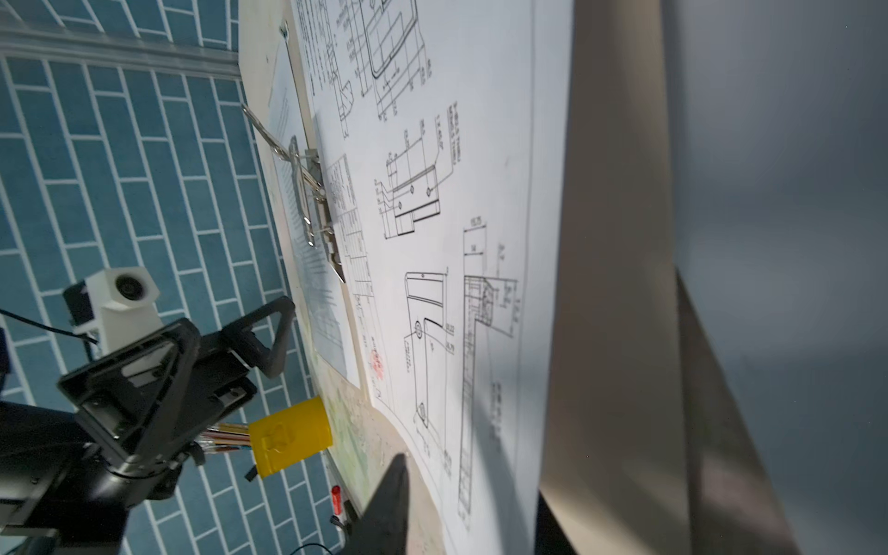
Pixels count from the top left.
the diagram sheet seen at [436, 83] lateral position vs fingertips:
0.3cm to the left
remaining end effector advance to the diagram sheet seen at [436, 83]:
5.4cm
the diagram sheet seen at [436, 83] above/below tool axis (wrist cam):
9.8cm up
